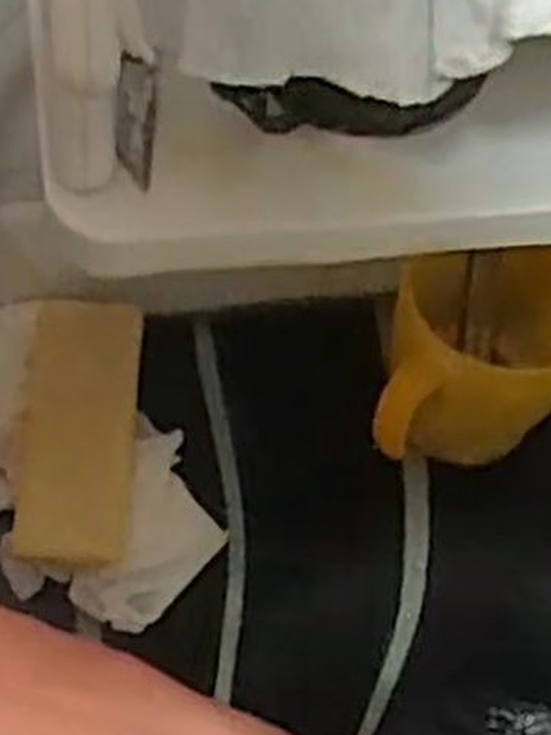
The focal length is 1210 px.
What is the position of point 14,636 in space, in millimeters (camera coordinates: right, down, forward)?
(-85, 88, 387)

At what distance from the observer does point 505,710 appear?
0.572 metres

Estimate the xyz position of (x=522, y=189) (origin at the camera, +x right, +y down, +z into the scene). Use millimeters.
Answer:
(69, -49, 370)

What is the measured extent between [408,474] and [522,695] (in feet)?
0.384

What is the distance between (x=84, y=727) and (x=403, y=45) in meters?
0.224

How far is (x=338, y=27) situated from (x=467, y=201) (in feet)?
0.246

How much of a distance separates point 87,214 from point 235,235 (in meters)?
0.043

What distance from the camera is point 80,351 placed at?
0.558 metres

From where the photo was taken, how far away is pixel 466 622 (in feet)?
1.893

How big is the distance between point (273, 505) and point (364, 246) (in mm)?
255

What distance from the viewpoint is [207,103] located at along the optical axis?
0.360 m

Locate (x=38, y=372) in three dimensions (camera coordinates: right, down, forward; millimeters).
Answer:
(-109, 2, 555)

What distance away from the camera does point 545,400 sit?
506mm

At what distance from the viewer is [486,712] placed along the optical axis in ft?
1.880

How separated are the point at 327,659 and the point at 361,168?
0.988 feet

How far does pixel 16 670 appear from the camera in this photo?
0.380 meters

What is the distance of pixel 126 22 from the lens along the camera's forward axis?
1.006ft

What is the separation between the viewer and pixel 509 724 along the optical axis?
0.570 m
